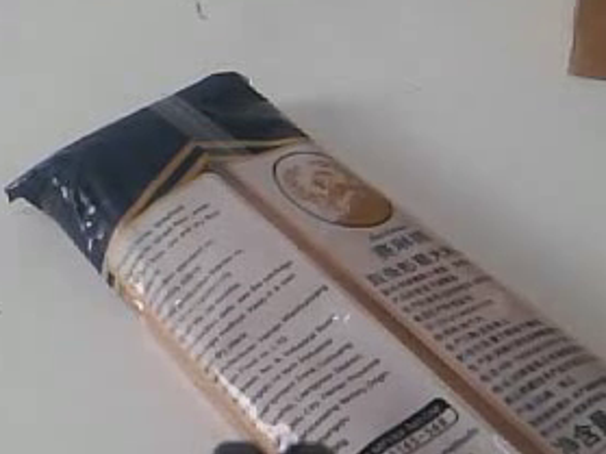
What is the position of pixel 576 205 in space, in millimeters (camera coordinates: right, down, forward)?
(92, -7, 365)

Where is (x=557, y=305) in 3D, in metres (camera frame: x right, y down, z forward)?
(0.077, 0.024, 0.330)

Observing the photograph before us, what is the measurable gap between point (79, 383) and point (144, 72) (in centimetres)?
17.1

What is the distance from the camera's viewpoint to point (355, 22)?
0.467m

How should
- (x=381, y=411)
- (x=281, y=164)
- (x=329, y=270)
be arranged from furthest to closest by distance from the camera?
(x=281, y=164)
(x=329, y=270)
(x=381, y=411)

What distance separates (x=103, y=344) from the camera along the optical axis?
1.067 feet

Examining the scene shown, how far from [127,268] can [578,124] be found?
7.12 inches

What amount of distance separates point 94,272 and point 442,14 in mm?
206

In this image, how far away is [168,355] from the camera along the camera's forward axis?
0.320m

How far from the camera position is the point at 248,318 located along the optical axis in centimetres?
29.8

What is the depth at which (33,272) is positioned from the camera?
1.154 ft

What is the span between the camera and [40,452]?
0.295m

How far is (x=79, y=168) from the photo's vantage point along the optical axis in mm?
349

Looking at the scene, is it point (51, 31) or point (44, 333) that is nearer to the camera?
point (44, 333)

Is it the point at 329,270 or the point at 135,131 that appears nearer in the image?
the point at 329,270

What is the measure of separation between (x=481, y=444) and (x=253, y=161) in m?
0.128

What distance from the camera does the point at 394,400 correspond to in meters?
0.270

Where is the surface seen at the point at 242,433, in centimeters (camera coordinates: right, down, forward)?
(-1.6, 5.5, 28.2)

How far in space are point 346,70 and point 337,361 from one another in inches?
7.30

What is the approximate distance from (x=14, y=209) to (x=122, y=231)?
6.8 cm

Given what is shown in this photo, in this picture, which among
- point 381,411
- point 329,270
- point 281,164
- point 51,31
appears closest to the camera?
point 381,411

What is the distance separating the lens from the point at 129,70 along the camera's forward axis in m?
0.446

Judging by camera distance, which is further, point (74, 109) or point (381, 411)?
point (74, 109)
